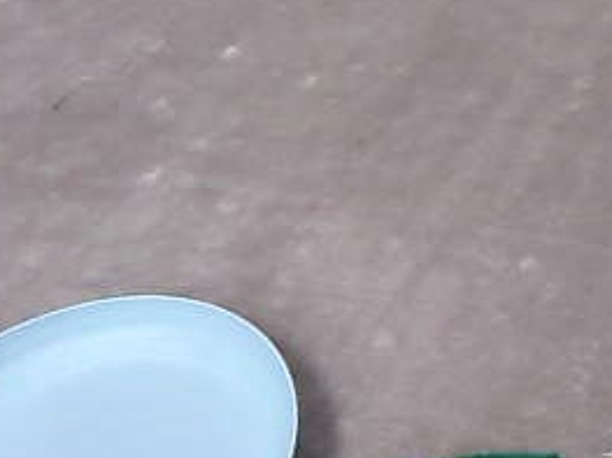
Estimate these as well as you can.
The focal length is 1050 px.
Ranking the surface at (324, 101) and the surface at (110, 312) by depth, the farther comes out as the surface at (324, 101).
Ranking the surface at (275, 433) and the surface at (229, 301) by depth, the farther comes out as the surface at (229, 301).
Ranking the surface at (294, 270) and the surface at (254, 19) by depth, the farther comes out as the surface at (254, 19).
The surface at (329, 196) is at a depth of twenty-four inches.
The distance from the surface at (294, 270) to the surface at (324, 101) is six inches.
